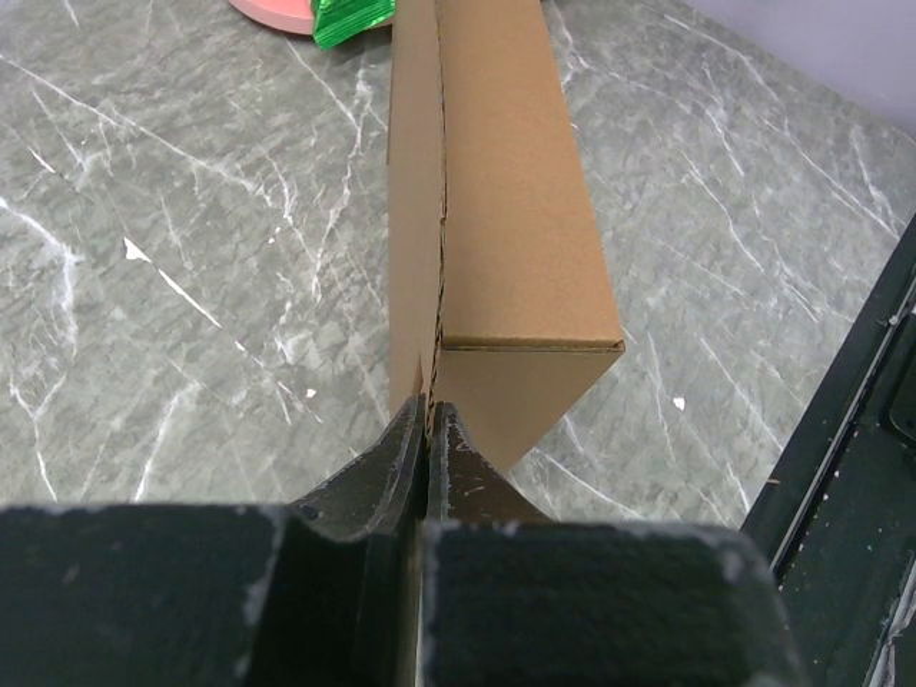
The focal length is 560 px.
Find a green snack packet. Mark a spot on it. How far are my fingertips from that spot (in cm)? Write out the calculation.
Where the fingertips would meet: at (433, 413), depth ≈ 14.9 cm
Green snack packet: at (341, 20), depth ≈ 44.4 cm
Forward = object depth − fingertip depth = 44.4 − 14.9 = 29.5 cm
Right of the fingertips ≈ -8.6 cm
Down from the fingertips ≈ -27.8 cm
Distance = √(forward² + right² + down²) = √(29.5² + (-8.6)² + (-27.8)²) = 41.4 cm
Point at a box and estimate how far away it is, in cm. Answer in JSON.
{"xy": [507, 328], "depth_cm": 17.4}
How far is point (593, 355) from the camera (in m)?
0.180
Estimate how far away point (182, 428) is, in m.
0.329
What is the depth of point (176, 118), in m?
0.438
